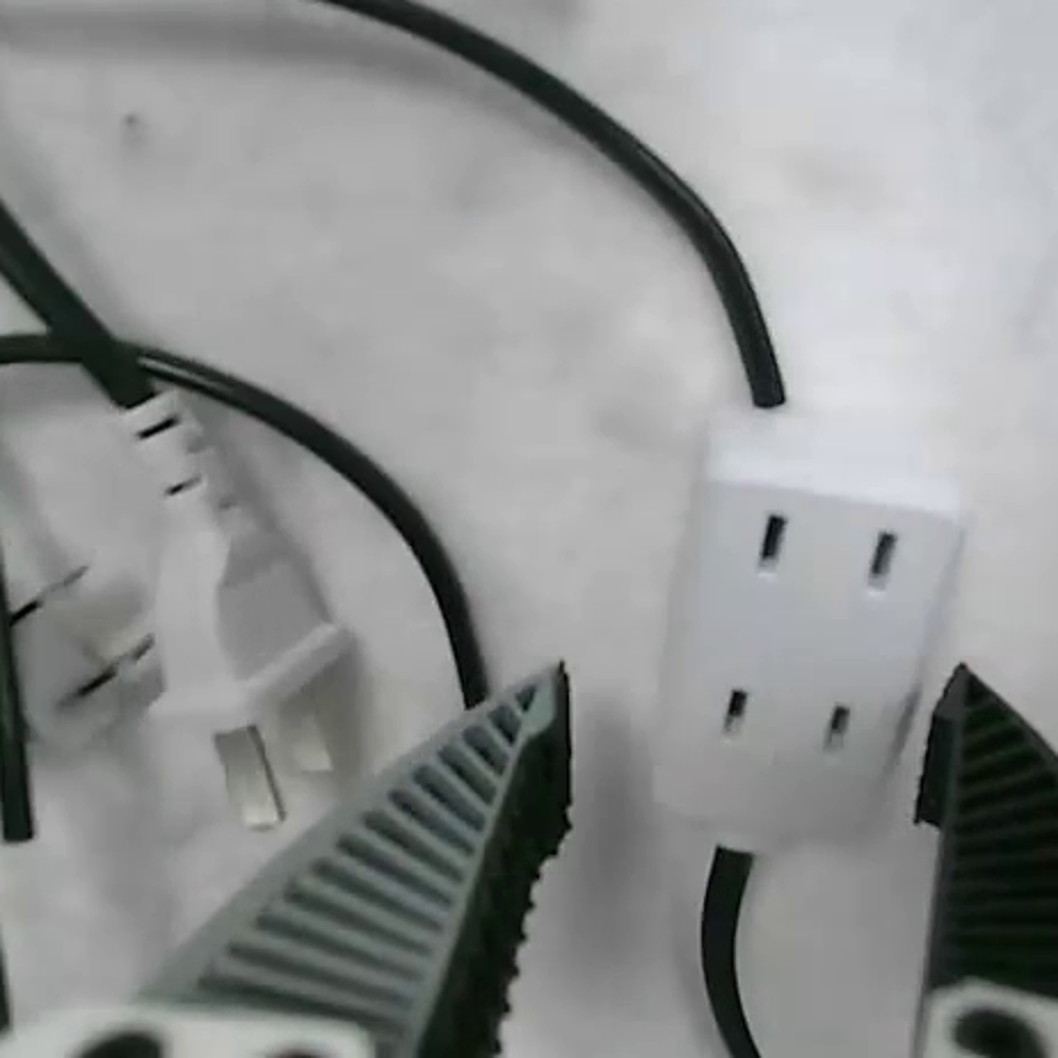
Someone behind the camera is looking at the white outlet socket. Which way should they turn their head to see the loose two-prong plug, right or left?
Left.
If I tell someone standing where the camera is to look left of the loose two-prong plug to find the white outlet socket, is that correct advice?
No.
